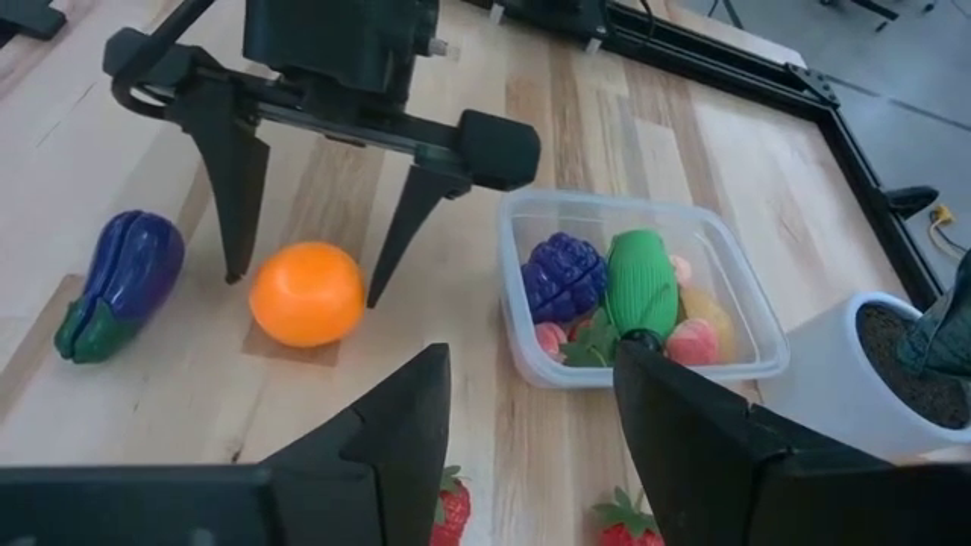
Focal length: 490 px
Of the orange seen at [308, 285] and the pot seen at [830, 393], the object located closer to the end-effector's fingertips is the orange.
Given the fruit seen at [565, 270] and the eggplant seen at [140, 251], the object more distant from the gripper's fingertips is the eggplant.
